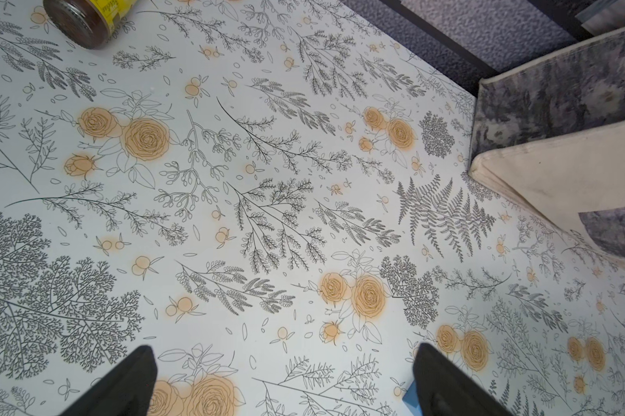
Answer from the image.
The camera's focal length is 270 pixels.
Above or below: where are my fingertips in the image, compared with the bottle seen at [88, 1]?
below
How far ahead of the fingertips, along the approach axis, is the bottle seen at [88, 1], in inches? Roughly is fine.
~8 in
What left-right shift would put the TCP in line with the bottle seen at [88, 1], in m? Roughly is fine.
left 0.15 m
